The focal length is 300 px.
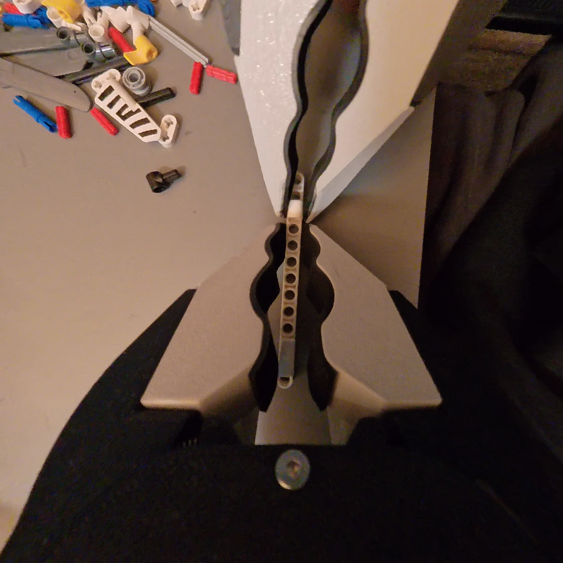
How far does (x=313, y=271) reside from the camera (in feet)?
0.369

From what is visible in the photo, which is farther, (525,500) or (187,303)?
(187,303)

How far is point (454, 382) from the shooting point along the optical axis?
0.068 meters

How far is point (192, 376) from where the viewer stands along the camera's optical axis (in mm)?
72

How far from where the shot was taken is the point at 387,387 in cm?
6.8

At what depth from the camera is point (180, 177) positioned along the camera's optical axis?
152mm

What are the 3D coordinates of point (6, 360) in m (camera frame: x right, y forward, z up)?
(-0.132, 0.153, -0.038)

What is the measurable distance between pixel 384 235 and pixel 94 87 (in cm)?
16.5

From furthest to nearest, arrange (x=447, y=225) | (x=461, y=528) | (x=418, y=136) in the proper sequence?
(x=447, y=225), (x=418, y=136), (x=461, y=528)

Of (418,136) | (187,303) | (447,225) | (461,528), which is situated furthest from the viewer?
(447,225)

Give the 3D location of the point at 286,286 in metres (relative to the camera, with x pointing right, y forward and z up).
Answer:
(0.003, 0.142, -0.002)

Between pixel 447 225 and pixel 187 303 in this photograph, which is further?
pixel 447 225

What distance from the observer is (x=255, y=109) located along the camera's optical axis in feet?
0.348

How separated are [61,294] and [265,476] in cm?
14.9

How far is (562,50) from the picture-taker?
22.6cm

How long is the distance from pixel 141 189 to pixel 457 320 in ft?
0.646

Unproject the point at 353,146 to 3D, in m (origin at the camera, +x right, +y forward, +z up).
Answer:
(0.027, 0.106, 0.051)

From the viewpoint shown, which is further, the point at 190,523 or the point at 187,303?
the point at 187,303

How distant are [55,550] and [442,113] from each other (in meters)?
0.309

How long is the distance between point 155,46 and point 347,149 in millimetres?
125

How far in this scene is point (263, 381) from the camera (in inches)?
2.87

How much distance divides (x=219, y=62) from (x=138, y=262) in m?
0.112

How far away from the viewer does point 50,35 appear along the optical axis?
0.491 feet
